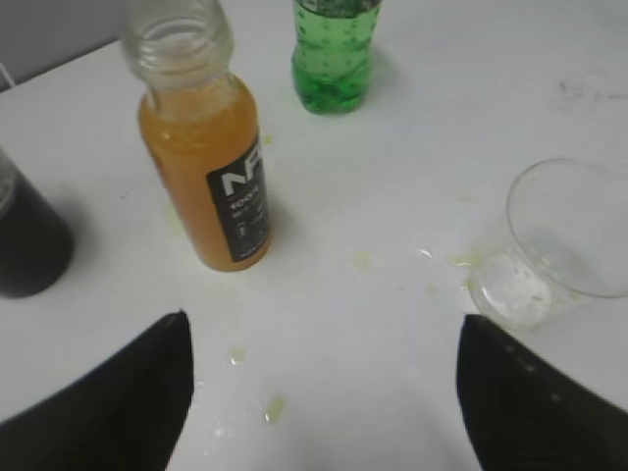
In the plane perpendicular to the gripper's axis, the tool must move to align with the bottle located at (335, 28) by 0.9 cm right and 7.8 cm up.
Ignoring sideways offset, the bottle located at (335, 28) is ahead of the fingertips along the gripper's axis by 23.4 cm.
